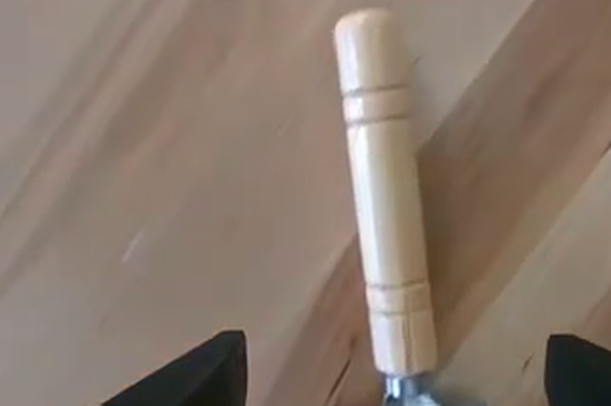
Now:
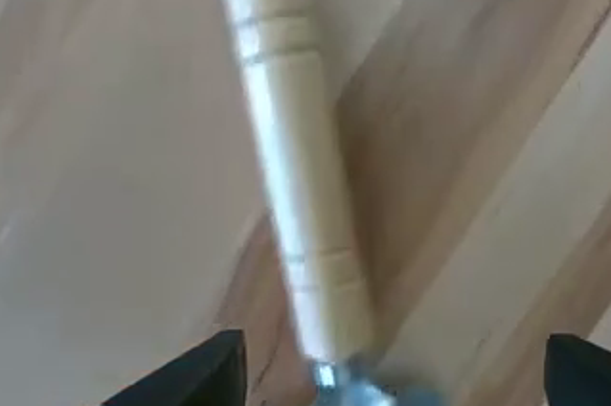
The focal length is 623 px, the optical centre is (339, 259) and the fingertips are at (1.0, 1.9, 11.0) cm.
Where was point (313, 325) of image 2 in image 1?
[387, 344]
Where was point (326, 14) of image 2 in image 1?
[415, 86]
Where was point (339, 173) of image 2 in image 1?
[418, 219]
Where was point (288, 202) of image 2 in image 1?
[374, 240]
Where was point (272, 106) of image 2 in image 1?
[368, 162]
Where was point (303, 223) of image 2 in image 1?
[385, 258]
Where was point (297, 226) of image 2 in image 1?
[380, 261]
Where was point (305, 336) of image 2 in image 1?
[378, 353]
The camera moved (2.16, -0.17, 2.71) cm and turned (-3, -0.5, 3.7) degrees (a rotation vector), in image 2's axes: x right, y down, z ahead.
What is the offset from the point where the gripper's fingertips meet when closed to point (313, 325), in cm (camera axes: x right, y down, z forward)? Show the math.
In image 1: (387, 344)
Lens distortion: small
With the camera's turn undone = (387, 344) rotated by (3, 0.5, -3.7) degrees = (396, 308)
Parallax in x = 396 - 313 = 83 px
Pixels from centre = 396 - 339 = 57 px
Depth = (focal length · move right - pixels from centre · move ahead) / parallax = (623 · 2.16 - 57 · 2.71) / 83 = (1345.68 - 154.47) / 83 = 1191.21 / 83 = 14.4 cm
Right of the camera = (x - centre x) · depth / focal length = (313 - 339) · 14.4 / 623 = -0.6 cm
Down from the camera = (y - centre y) · depth / focal length = (325 - 259) · 14.4 / 623 = 1.5 cm
From the fingertips = (right, down, depth) - fingertips = (-0.6, 1.5, 14.4) - (1.0, 1.9, 11.0) = (-1.6, -0.4, 3.4) cm
Between the fingers? no
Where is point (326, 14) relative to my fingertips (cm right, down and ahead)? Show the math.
In image 1: (415, 86)
Lens distortion: small
With the camera's turn undone = (415, 86) rotated by (3, 0.5, -3.7) degrees = (409, 45)
Parallax in x = 409 - 326 = 83 px
Pixels from centre = 409 - 339 = 70 px
Depth = (focal length · move right - pixels from centre · move ahead) / parallax = (623 · 2.16 - 70 · 2.71) / 83 = (1345.68 - 189.7) / 83 = 1155.98 / 83 = 13.9 cm
Right of the camera = (x - centre x) · depth / focal length = (326 - 339) · 13.9 / 623 = -0.3 cm
Down from the camera = (y - centre y) · depth / focal length = (14 - 259) · 13.9 / 623 = -5.5 cm
From the fingertips = (right, down, depth) - fingertips = (-0.3, -5.5, 13.9) - (1.0, 1.9, 11.0) = (-1.3, -7.4, 2.9) cm
Between the fingers? no
